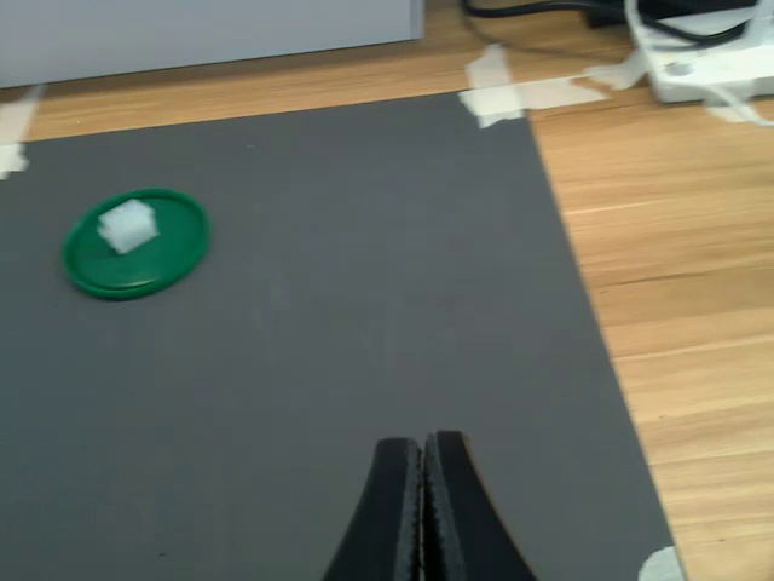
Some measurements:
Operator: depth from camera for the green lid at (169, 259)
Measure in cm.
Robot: The green lid at (169, 259) sits about 44.7 cm away.
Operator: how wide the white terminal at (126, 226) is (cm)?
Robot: Roughly 3.5 cm.
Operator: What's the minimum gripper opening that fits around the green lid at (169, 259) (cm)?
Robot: Something like 8.9 cm.
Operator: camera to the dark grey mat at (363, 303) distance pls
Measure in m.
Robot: 0.421 m or so.
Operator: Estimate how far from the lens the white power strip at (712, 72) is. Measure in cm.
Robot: Roughly 50.9 cm.
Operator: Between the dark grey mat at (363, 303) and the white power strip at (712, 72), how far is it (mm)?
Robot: About 298 mm, straight-line.
